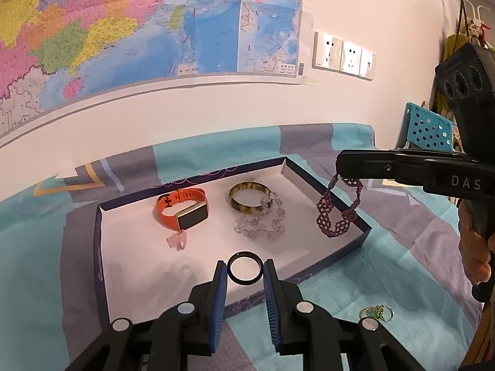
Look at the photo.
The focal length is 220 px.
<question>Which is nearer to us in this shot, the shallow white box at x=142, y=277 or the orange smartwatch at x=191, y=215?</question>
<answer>shallow white box</answer>
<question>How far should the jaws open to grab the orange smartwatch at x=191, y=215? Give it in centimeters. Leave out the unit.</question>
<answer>6.4</answer>
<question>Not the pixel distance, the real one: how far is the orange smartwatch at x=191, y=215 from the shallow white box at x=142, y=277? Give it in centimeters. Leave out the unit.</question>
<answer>9.1</answer>
